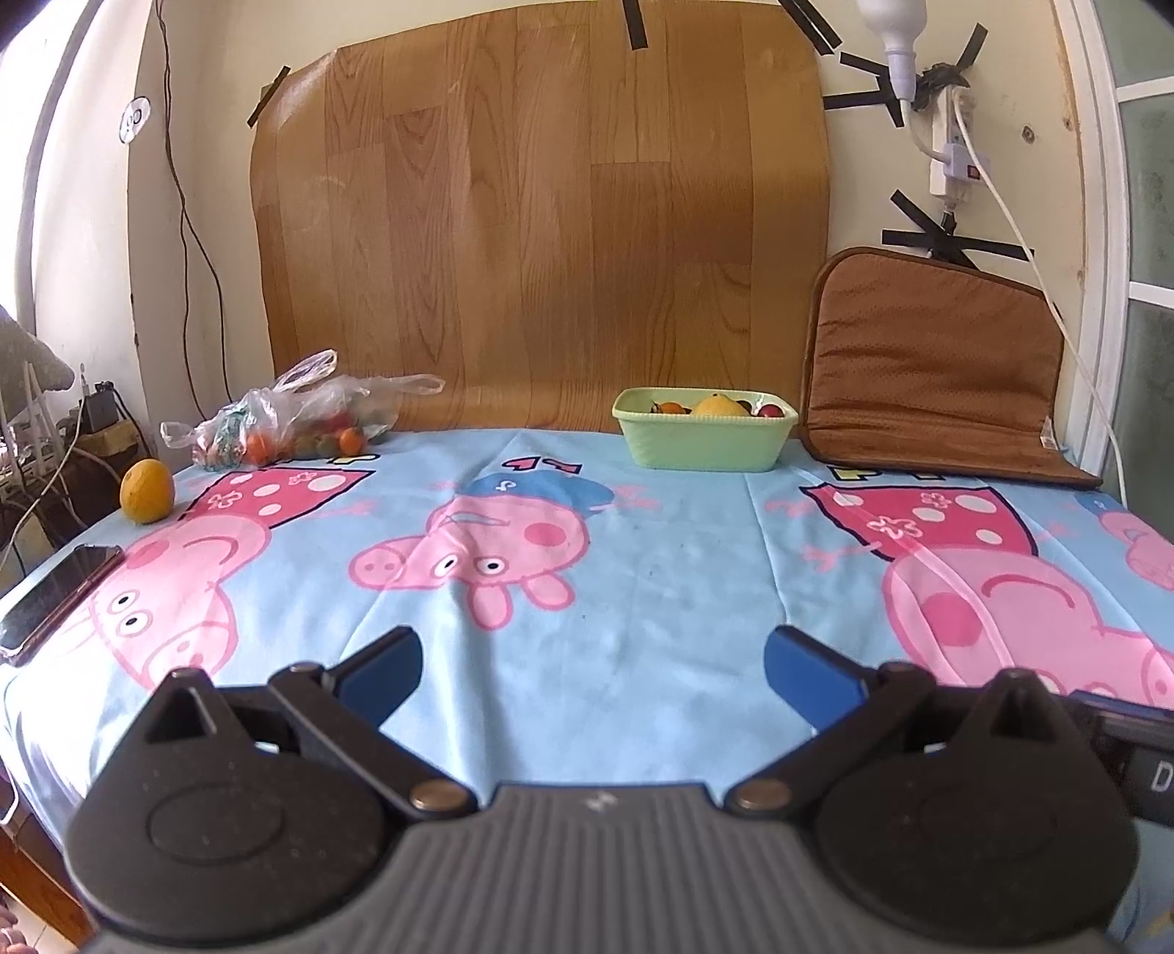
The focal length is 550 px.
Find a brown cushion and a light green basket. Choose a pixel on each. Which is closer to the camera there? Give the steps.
Brown cushion: pixel (932, 382), depth: about 57.1 cm
Light green basket: pixel (705, 445), depth: about 48.0 cm
Compare the depths: 48.0 < 57.1
Closer: light green basket
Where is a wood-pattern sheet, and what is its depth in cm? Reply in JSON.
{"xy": [544, 221], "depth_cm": 56.9}
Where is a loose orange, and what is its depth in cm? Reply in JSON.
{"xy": [147, 490], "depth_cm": 39.1}
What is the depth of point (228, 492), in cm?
47.1
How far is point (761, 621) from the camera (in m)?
0.281
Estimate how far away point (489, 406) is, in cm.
67.4
